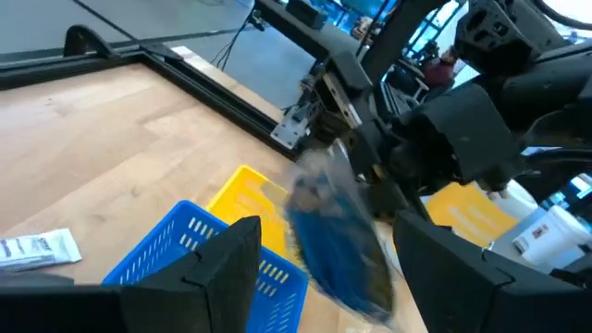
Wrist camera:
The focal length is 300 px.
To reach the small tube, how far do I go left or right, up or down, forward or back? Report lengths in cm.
The small tube is 22.6 centimeters to the left, 8.9 centimeters down and 10.6 centimeters forward.
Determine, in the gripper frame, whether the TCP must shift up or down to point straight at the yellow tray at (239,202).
For pointing at the yellow tray at (239,202), the required vertical shift in the gripper's own frame is down.
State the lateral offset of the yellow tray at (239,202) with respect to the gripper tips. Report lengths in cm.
It's 9.3 centimeters to the left.
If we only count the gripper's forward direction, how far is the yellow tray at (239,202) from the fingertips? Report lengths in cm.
About 27.5 centimeters, forward only.
